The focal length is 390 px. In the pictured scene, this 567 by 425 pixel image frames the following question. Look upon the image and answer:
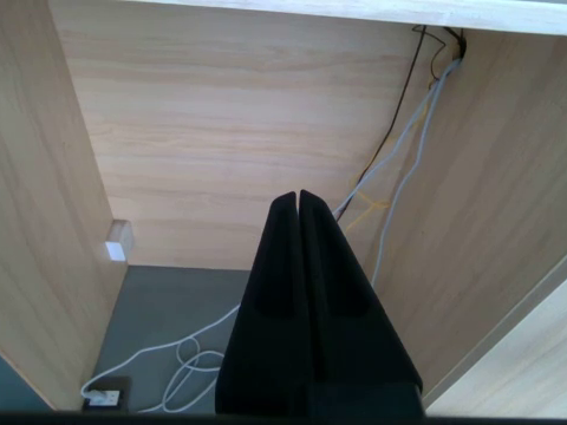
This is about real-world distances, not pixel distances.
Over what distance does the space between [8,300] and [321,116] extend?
0.665 m

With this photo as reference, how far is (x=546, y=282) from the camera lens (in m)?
0.489

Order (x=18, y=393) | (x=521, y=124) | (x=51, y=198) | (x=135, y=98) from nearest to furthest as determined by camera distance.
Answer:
1. (x=521, y=124)
2. (x=51, y=198)
3. (x=135, y=98)
4. (x=18, y=393)

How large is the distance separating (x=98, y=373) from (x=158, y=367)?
0.482ft

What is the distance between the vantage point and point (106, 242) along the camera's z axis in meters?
0.981

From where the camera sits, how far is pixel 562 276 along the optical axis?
1.543 ft

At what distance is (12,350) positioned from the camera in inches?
25.11

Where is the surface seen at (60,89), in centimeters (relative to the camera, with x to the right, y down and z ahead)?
(-42.0, -23.2, 73.0)

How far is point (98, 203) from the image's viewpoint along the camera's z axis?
925mm

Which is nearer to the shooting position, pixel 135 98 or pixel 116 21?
pixel 116 21

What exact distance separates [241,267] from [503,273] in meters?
0.771

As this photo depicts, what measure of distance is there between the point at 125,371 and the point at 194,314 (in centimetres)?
22.1

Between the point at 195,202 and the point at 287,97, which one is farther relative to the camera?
the point at 195,202

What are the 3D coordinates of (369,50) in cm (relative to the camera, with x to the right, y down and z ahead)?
(15.8, -30.0, 73.9)

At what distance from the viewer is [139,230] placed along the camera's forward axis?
3.479 feet

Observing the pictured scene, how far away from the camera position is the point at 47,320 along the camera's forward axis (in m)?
0.739

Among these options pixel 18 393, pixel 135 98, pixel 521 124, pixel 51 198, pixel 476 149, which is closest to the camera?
pixel 521 124

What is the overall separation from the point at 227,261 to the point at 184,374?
332 millimetres

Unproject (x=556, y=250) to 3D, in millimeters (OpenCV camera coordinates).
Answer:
(329, 47, 483)

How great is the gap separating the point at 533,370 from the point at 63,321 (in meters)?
0.854

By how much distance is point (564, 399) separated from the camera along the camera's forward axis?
650 mm

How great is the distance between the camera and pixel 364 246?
3.614ft

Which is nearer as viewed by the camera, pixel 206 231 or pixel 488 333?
pixel 488 333
